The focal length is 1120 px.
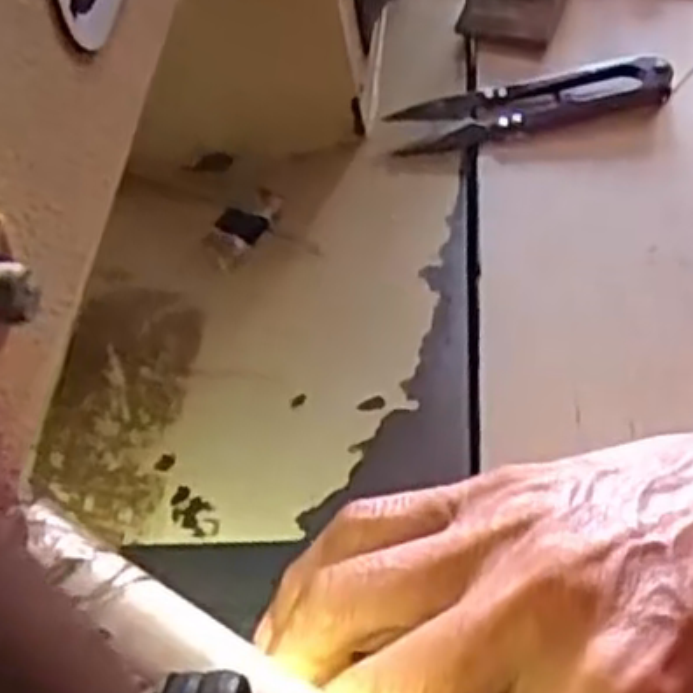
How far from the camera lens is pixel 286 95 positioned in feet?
1.206

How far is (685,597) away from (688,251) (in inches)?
5.92

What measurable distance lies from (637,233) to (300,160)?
4.56 inches

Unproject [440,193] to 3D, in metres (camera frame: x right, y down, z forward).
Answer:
(0.031, -0.051, 0.373)

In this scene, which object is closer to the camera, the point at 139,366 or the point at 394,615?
the point at 394,615

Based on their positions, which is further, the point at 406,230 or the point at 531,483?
the point at 406,230

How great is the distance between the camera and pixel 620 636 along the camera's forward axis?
0.217 m

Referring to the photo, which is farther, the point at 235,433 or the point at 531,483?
the point at 235,433

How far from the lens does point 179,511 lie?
31.4cm

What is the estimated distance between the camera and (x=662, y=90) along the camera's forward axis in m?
0.383

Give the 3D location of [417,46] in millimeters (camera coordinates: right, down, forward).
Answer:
(27, -117, 433)

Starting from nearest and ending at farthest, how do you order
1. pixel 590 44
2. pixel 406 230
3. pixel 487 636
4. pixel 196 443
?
pixel 487 636
pixel 196 443
pixel 406 230
pixel 590 44

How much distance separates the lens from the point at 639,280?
1.121 feet

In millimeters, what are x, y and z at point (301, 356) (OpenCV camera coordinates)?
(-13, 2, 339)

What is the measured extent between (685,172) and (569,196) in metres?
0.041

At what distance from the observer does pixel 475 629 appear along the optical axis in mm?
223

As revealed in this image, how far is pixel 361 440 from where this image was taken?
31.9 cm

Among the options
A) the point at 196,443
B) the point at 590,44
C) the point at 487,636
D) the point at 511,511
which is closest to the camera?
the point at 487,636

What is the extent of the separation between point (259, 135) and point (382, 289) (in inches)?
2.86

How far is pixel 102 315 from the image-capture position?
14.17 inches

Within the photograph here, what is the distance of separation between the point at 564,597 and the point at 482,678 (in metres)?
0.022

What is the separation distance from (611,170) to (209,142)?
0.136 meters

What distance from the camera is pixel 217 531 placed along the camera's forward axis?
12.15 inches
